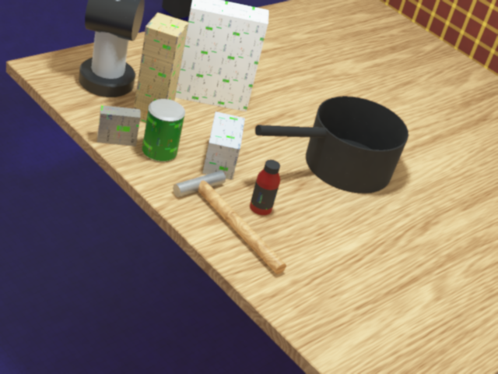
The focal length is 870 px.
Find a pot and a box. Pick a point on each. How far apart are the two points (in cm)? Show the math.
Pot: at (355, 130), depth ≈ 195.5 cm
Box: at (224, 145), depth ≈ 172.3 cm
Difference across the image ≈ 29.4 cm
Depth difference = 195.5 − 172.3 = 23.2 cm
Straight-line distance = √(difference across the image² + depth difference²) = √(29.4² + 23.2²) = 37.5 cm
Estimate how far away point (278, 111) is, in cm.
201.2
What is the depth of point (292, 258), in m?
1.622
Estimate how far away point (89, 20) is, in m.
1.818
